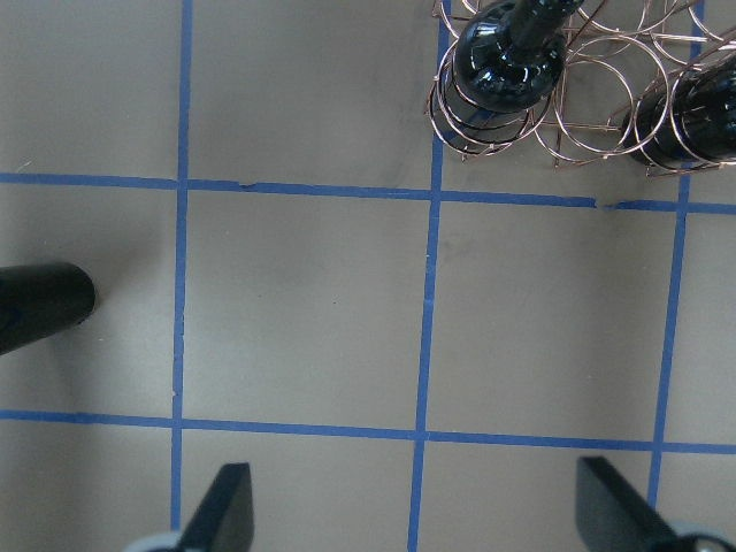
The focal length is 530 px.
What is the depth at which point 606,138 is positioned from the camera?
50.6cm

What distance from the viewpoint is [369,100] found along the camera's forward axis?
505 mm

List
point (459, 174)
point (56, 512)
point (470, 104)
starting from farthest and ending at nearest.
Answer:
point (56, 512) > point (459, 174) > point (470, 104)

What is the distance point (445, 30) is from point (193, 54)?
239 millimetres

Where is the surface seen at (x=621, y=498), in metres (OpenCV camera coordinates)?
(0.056, 0.052, 0.121)

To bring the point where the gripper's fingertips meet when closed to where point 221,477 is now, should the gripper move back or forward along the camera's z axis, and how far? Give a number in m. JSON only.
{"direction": "back", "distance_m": 0.024}

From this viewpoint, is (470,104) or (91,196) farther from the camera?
(91,196)

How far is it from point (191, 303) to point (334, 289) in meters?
0.14

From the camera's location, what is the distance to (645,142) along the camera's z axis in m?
0.40

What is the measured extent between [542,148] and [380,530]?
1.360 feet

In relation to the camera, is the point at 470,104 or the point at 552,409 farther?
the point at 552,409

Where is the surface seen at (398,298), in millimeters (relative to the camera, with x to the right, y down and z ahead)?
(23, 25, 522)

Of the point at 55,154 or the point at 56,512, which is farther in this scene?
the point at 56,512

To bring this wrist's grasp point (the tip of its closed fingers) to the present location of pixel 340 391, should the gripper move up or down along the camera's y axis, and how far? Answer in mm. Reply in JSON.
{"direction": "down", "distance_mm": 59}

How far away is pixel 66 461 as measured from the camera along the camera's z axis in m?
0.54

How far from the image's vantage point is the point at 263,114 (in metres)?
0.51

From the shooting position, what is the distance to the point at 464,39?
1.124 feet

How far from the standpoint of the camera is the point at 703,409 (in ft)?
1.73

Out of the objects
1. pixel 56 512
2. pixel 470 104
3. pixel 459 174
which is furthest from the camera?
pixel 56 512

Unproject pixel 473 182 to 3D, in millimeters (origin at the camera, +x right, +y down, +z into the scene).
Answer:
(94, -87, 511)

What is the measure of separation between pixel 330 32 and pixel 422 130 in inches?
4.94

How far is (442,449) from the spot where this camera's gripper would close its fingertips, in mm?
398

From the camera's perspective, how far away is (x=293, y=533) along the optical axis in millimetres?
546

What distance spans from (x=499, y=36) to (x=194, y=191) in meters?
0.32

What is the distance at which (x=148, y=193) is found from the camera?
1.691 feet

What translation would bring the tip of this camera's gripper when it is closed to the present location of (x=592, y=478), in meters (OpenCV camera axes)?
(0.044, -0.008, -0.025)

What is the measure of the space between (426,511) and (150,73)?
51.0cm
